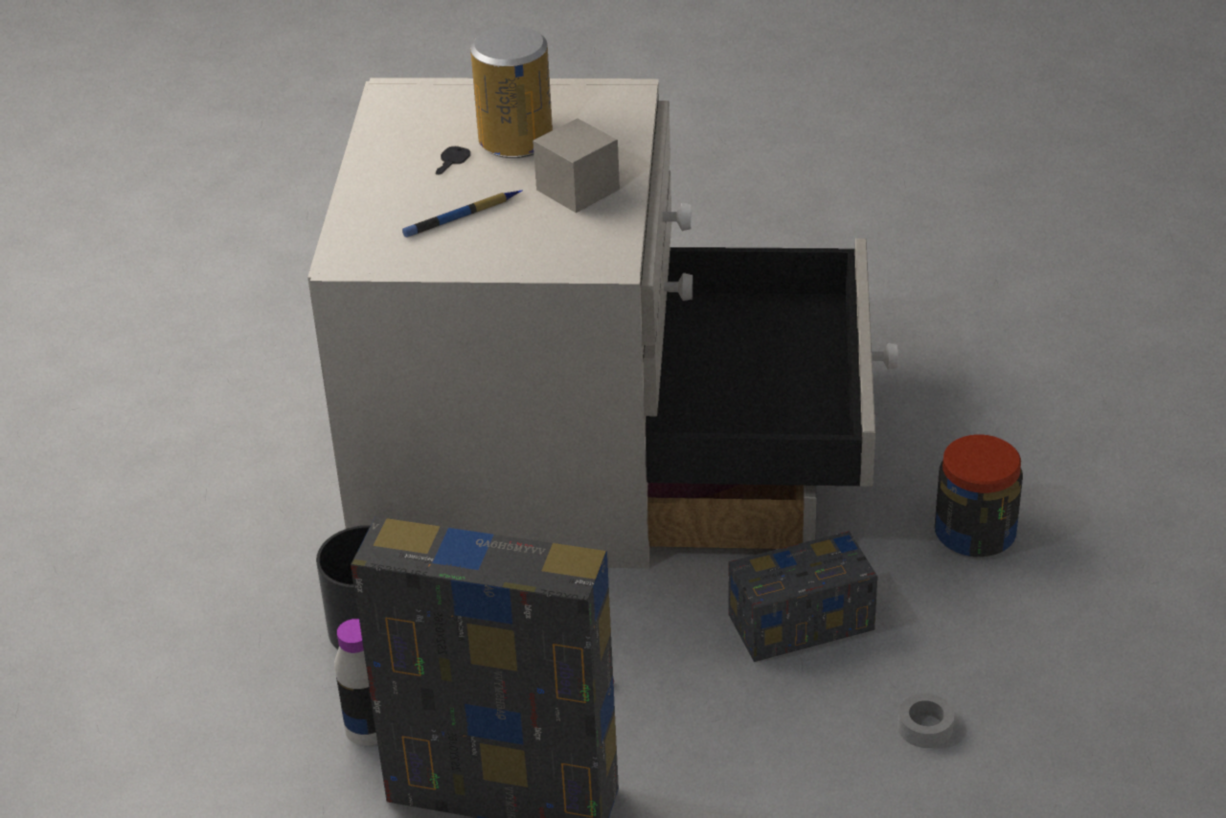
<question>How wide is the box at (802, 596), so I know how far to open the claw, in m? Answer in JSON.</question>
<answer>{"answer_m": 0.10}</answer>
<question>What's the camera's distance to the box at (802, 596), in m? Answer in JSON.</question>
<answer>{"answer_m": 2.02}</answer>
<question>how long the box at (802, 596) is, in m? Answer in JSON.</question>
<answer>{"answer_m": 0.15}</answer>
